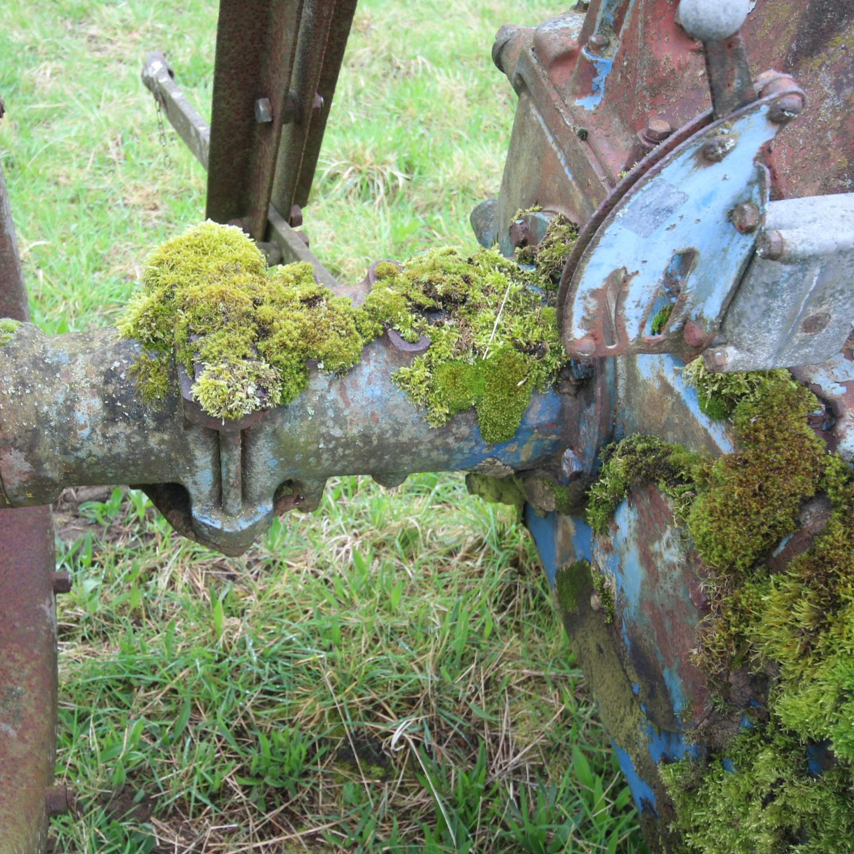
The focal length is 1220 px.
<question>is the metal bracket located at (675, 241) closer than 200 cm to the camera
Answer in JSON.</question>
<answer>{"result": true}</answer>
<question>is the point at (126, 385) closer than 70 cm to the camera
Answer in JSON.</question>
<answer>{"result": false}</answer>
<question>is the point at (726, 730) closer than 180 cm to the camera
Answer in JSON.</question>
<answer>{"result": true}</answer>
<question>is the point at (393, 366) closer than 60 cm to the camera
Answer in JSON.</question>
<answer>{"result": false}</answer>
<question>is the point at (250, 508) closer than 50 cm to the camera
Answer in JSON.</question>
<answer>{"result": false}</answer>
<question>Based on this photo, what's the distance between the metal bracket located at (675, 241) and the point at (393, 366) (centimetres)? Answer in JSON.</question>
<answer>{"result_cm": 26.9}</answer>
